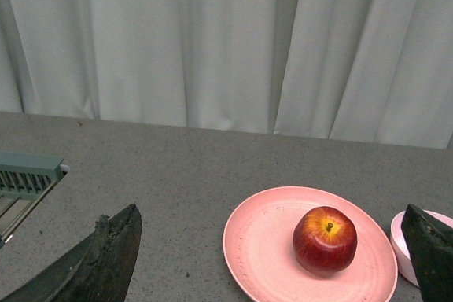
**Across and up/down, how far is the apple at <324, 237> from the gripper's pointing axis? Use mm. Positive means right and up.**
[91, -200]

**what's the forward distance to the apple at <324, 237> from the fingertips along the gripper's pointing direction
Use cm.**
19

